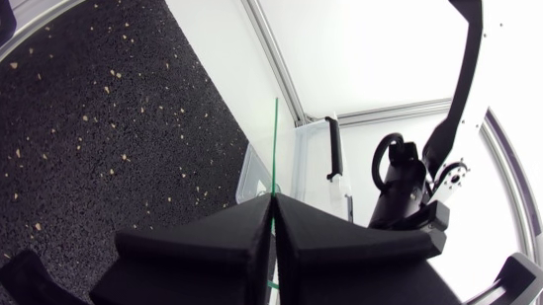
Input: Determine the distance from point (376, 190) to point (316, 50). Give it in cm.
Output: 49.1 cm
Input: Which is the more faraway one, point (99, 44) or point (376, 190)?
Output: Point (376, 190)
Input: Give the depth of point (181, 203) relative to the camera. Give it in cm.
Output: 26.0 cm
